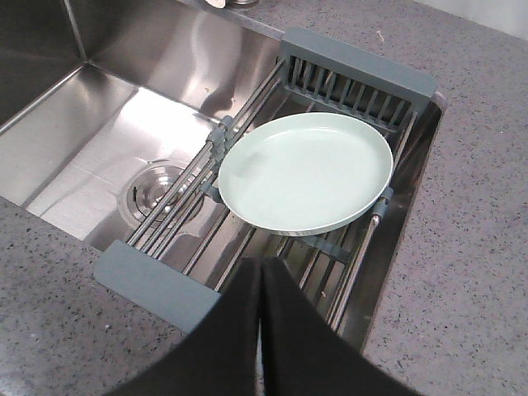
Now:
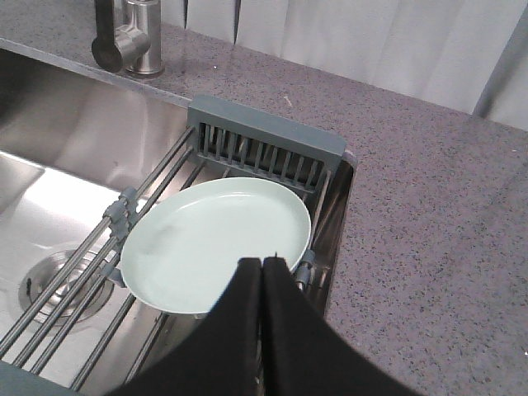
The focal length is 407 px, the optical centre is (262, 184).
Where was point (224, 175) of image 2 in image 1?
[309, 109]
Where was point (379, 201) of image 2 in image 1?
[464, 146]
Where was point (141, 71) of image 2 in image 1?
[238, 1]
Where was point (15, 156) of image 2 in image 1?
[114, 75]
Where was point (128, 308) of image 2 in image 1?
[222, 221]
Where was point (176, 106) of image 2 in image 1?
[269, 37]
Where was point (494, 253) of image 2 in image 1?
out of view
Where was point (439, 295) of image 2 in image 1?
[511, 241]
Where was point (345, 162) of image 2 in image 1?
[433, 103]
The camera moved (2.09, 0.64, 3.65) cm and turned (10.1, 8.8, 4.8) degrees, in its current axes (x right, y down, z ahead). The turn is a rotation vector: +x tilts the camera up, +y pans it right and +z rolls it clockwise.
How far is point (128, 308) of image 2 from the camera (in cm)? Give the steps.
Same point in image 1: (222, 221)
Lens distortion: small
Corrected for the turn = (222, 221) rotated by (-10.1, -8.8, -4.8) degrees = (161, 304)
Parallax in x = 161 - 128 = 33 px
Pixels from centre = 161 - 262 = -101 px
Depth = (focal length * move right - pixels from centre * move ahead) / parallax = (407 * 2.09 - (-101) * 3.65) / 33 = (850.63 - (-368.65)) / 33 = 1219.28 / 33 = 36.9 cm
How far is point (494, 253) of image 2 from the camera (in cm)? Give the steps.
Same point in image 1: out of view, so can't triangulate
Depth by eye ≈ 39.1 cm
